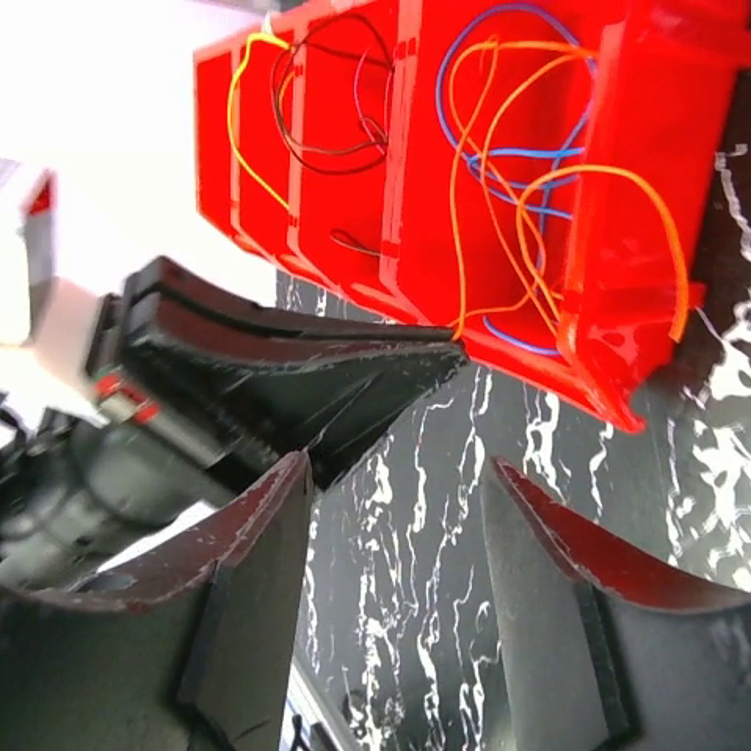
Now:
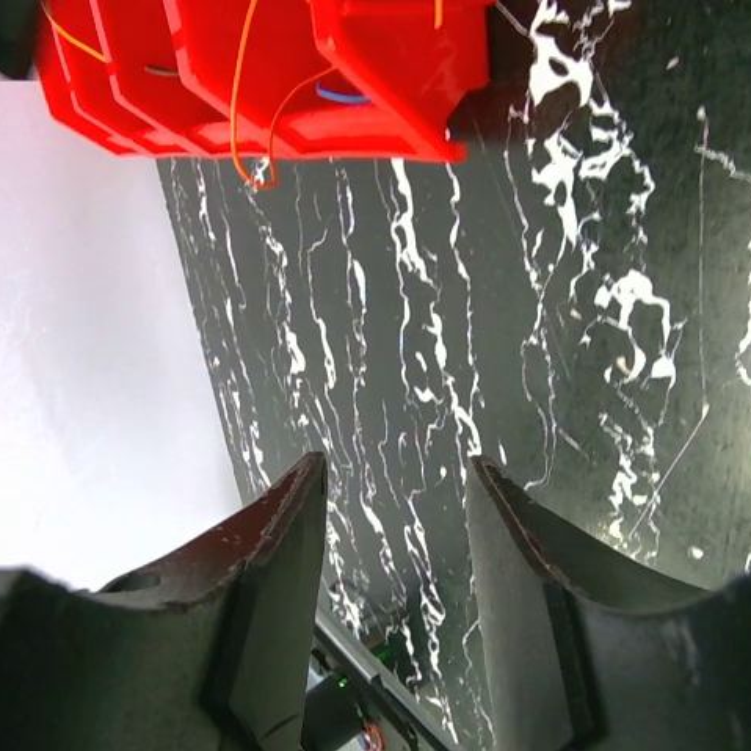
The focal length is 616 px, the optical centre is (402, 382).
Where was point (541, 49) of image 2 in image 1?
[731, 358]
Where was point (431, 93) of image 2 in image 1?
[629, 376]
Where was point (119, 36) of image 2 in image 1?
[313, 203]
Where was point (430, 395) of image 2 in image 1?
hidden
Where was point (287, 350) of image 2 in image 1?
[374, 478]
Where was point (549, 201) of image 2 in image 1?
[707, 478]
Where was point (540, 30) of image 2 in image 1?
[734, 344]
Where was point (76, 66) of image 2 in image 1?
[249, 195]
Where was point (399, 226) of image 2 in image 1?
[536, 430]
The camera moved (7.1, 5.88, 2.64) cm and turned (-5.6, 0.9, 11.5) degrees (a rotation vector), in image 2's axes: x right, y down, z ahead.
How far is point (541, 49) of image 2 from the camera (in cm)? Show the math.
Match in image 1: (731, 358)
Lens distortion: small
With the camera's turn undone = (731, 358) rotated by (5.6, -0.9, -11.5) degrees = (706, 233)
Disparity in y = 233 - 49 = 184 px
Pixels from centre = 233 - 382 = -149 px
Depth = (focal length * move down - pixels from centre * move ahead) / disparity = (616 * 5.88 - (-149) * 2.64) / 184 = (3622.08 - (-393.36)) / 184 = 4015.44 / 184 = 21.8 cm
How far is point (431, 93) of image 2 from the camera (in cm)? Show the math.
Match in image 1: (629, 376)
Lens distortion: small
With the camera's turn undone = (629, 376) rotated by (5.6, -0.9, -11.5) degrees = (608, 272)
Disparity in y = 272 - 93 = 179 px
Pixels from centre = 272 - 382 = -110 px
Depth = (focal length * move down - pixels from centre * move ahead) / disparity = (616 * 5.88 - (-110) * 2.64) / 179 = (3622.08 - (-290.4)) / 179 = 3912.48 / 179 = 21.9 cm
